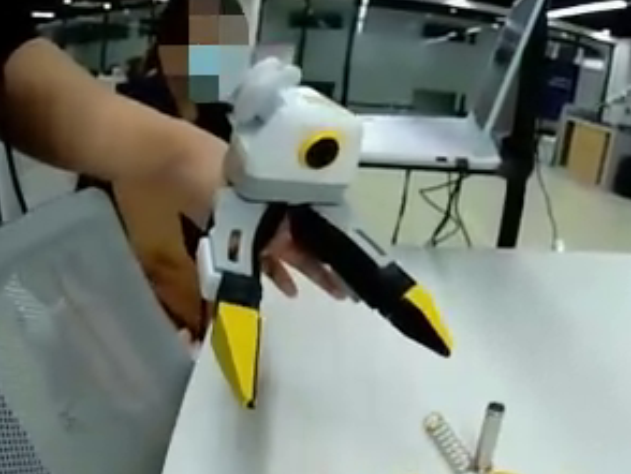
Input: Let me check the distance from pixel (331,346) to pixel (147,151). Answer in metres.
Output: 0.235 m
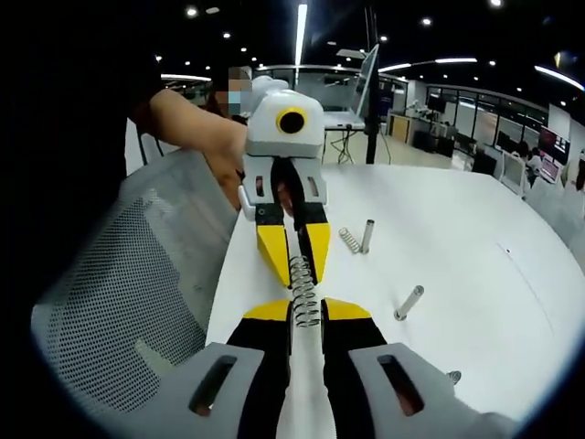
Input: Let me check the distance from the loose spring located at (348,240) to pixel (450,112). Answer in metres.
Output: 6.181 m
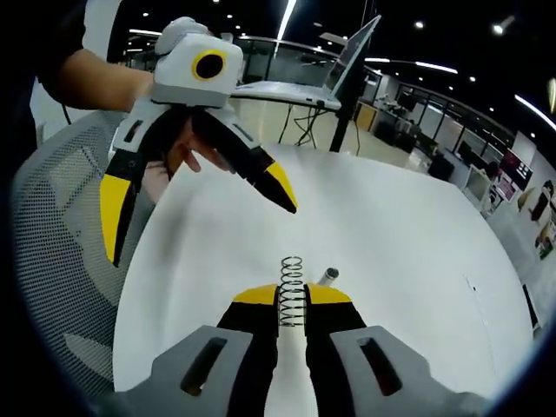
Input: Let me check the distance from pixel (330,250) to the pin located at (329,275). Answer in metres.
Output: 0.096 m
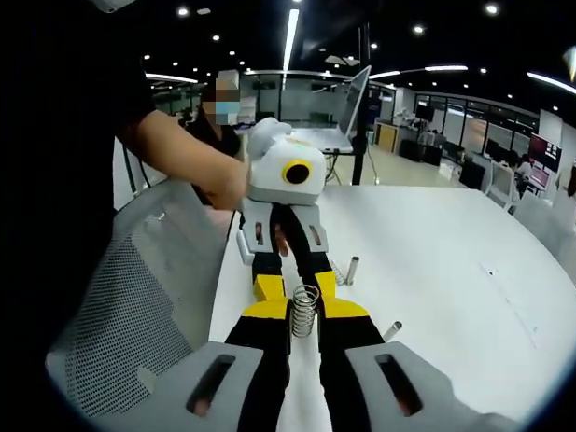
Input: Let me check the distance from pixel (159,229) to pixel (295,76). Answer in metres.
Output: 5.889 m
